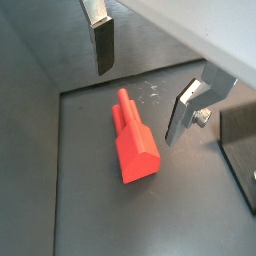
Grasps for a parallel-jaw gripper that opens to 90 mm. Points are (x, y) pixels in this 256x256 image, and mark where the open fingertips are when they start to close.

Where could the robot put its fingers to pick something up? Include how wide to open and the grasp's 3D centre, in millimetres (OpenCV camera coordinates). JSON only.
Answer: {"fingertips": [[111, 161], [161, 142]], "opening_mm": 74, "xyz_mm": [16, 24, 220]}

